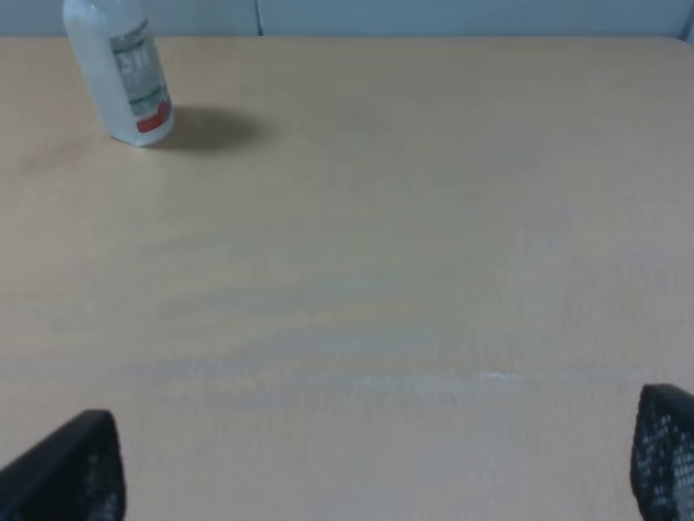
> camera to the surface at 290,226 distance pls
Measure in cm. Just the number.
47.5
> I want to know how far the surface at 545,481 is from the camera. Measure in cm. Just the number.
35.4
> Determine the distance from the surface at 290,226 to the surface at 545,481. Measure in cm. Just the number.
23.8
